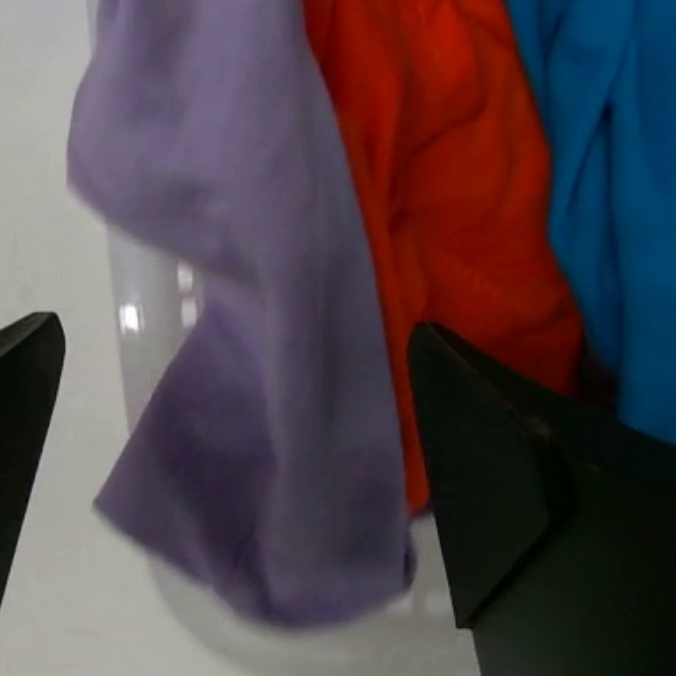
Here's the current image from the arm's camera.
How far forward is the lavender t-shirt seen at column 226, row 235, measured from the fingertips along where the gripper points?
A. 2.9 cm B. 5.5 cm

A

